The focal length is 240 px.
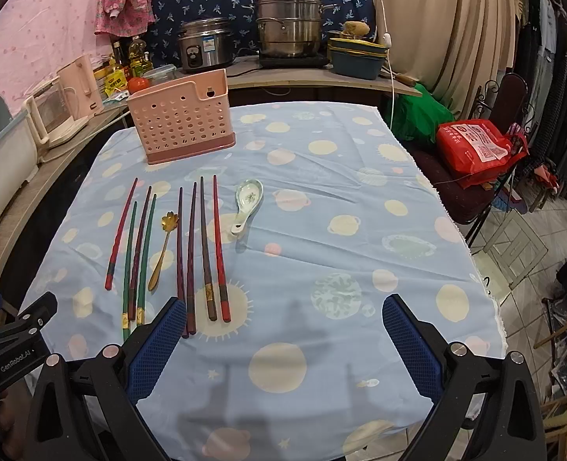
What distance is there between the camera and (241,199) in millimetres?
334

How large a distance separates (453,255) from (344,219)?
155 mm

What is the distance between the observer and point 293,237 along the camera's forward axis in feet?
0.939

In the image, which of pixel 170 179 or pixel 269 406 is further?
pixel 170 179

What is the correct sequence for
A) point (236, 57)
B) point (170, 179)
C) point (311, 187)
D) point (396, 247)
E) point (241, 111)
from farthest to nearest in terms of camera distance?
point (236, 57) → point (241, 111) → point (170, 179) → point (311, 187) → point (396, 247)

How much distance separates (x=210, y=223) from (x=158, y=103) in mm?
244

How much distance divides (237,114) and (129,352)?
591 millimetres

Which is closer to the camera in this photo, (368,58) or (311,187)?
(311,187)

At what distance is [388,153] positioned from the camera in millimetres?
409

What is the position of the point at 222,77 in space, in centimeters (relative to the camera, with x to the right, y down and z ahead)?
(-11.5, -28.5, 37.7)

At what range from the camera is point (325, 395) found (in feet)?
0.562

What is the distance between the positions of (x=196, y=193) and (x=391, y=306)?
1.058 ft

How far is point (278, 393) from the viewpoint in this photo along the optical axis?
0.573 feet

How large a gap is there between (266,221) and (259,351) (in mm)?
160

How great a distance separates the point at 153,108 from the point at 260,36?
0.709 meters

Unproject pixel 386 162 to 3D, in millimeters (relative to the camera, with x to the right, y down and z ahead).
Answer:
(181, -120, 389)

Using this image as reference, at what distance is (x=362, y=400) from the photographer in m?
0.164

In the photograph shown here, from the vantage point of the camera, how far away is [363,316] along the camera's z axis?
218mm

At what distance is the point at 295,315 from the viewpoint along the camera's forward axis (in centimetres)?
22.3

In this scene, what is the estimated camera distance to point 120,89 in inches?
28.86

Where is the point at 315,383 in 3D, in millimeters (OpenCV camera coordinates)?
(27, 133, 179)

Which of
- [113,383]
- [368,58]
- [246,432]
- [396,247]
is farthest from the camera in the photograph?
[368,58]
